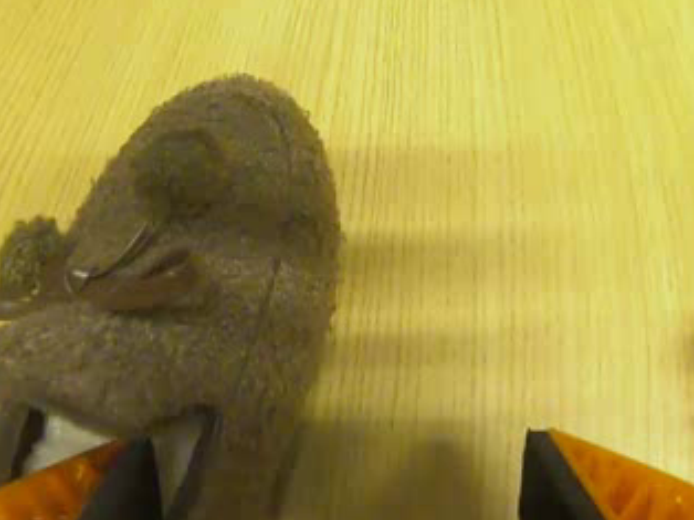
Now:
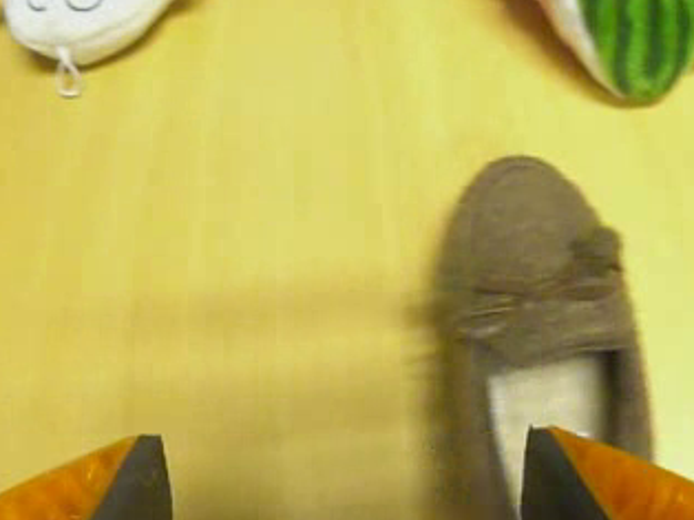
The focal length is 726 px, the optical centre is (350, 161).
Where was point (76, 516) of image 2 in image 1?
on the gripper
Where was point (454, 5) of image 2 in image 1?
out of view
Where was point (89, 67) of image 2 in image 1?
out of view
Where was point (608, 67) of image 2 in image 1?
out of view
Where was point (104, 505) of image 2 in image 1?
on the gripper
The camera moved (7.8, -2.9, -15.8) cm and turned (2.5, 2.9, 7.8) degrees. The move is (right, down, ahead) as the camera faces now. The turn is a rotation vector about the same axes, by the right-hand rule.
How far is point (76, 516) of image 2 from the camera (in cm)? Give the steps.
Match in image 1: it moves with the camera, so can't triangulate
Estimated depth ≈ 10.5 cm
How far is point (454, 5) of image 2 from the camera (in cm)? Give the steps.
Match in image 1: out of view, so can't triangulate
Estimated depth ≈ 54.6 cm
